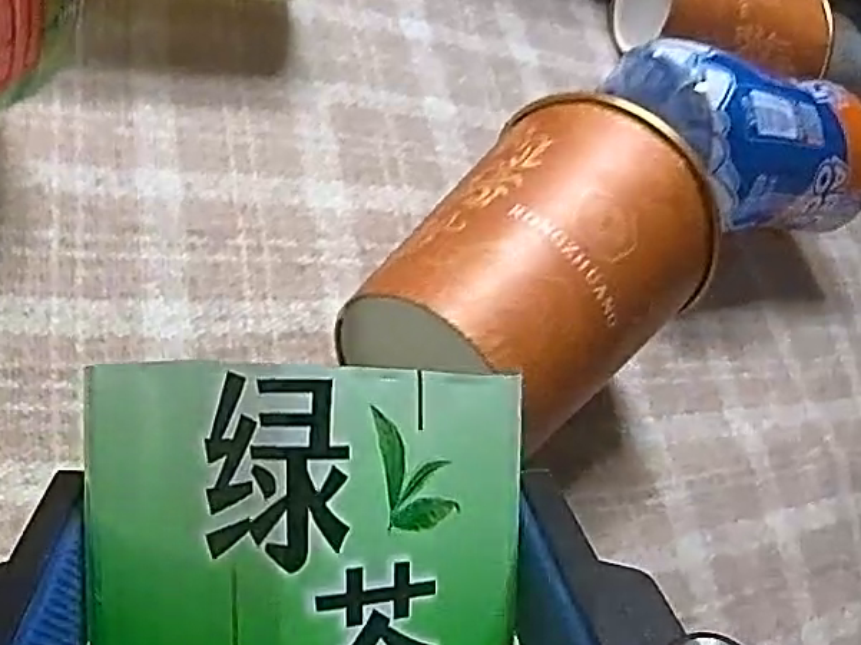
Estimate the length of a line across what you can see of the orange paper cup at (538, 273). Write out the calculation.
Real span ≈ 5.6 cm
Opposite edges: (450, 193), (629, 356)
Span in pixels = √((629 − 450)² + (356 − 193)²) = 242 px
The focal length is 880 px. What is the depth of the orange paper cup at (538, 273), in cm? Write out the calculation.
Distance from the camera = focal length × real span / span in pixels = 880 × 5.6 / 242 = 20.4 cm
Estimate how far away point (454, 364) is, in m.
0.177
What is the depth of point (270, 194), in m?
0.238
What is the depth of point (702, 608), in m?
0.219
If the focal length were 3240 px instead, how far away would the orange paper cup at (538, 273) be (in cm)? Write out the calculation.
Distance from the camera = focal length × real span / span in pixels = 3240 × 5.6 / 242 = 75.0 cm
